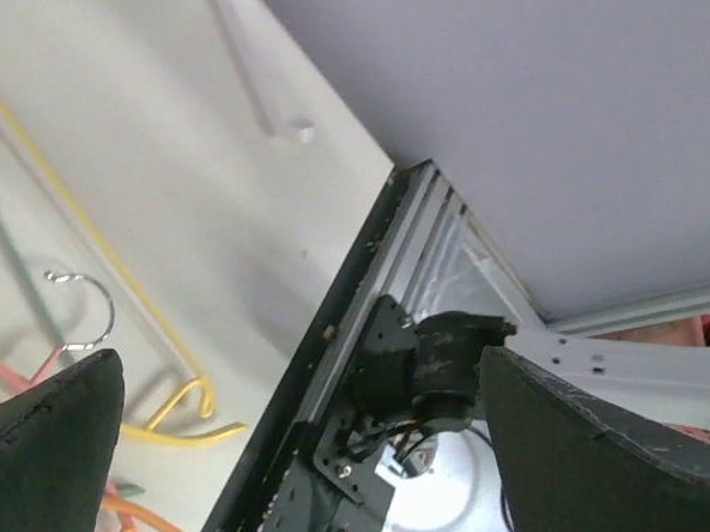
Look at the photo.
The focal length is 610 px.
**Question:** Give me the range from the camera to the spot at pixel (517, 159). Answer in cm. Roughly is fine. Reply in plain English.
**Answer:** The camera is 72 centimetres from the spot at pixel (517, 159).

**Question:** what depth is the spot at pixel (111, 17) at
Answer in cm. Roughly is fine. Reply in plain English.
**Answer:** 48 centimetres, roughly.

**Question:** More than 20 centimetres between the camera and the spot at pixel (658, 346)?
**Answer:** yes

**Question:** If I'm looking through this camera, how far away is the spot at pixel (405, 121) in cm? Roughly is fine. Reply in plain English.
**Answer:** About 73 centimetres.

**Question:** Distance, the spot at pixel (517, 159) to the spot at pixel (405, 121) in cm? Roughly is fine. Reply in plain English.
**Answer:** Roughly 14 centimetres in a straight line.

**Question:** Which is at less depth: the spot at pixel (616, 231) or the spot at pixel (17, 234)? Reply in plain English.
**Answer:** That would be the spot at pixel (17, 234).

